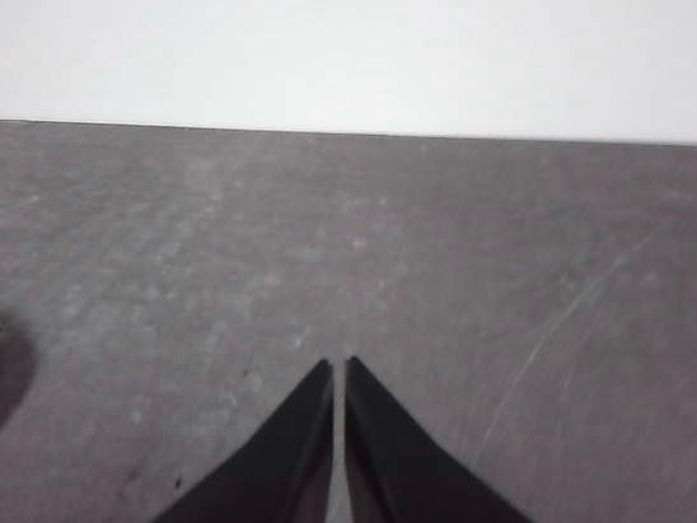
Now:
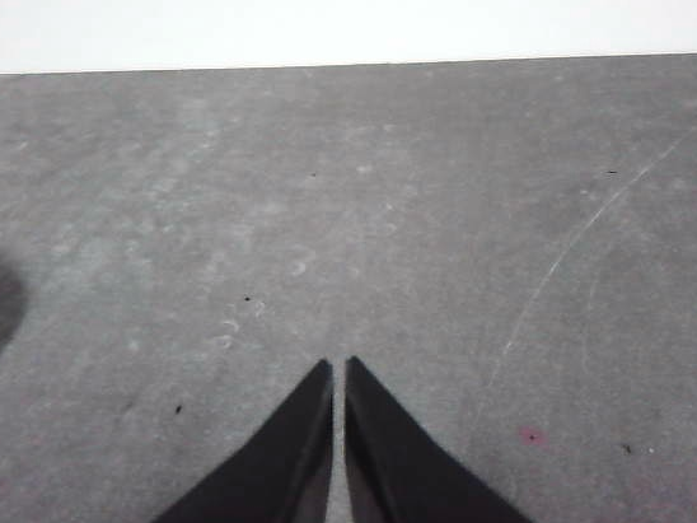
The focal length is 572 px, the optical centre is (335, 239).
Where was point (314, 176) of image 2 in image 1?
[312, 248]
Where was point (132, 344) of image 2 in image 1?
[136, 414]
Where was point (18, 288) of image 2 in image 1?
[28, 350]
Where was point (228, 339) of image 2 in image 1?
[226, 414]
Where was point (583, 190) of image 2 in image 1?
[562, 278]
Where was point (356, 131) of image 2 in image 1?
[353, 203]
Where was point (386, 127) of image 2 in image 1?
[381, 201]
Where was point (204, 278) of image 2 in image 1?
[205, 348]
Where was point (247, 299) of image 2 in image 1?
[245, 373]
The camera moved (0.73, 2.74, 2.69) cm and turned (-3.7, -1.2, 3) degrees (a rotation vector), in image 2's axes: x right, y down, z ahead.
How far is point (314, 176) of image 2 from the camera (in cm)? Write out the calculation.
In image 1: (312, 248)
Lens distortion: small
Corrected for the turn = (312, 248) rotated by (3.7, 1.2, -3) degrees = (324, 212)
Shift in y = 212 − 176 = 36 px
Pixels from centre = 212 − 239 = -27 px
Depth = (focal length × move down − pixels from centre × move ahead) / shift = (572 × 2.74 − (-27) × 2.69) / 36 = (1567.28 − (-72.63)) / 36 = 1639.91 / 36 = 45.6 cm
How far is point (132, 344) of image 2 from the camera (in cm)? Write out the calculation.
In image 1: (136, 414)
Lens distortion: small
Corrected for the turn = (136, 414) rotated by (3.7, 1.2, -3) degrees = (161, 383)
Shift in y = 383 − 344 = 39 px
Pixels from centre = 383 − 239 = 144 px
Depth = (focal length × move down − pixels from centre × move ahead) / shift = (572 × 2.74 − 144 × 2.69) / 39 = (1567.28 − 387.36) / 39 = 1179.92 / 39 = 30.3 cm
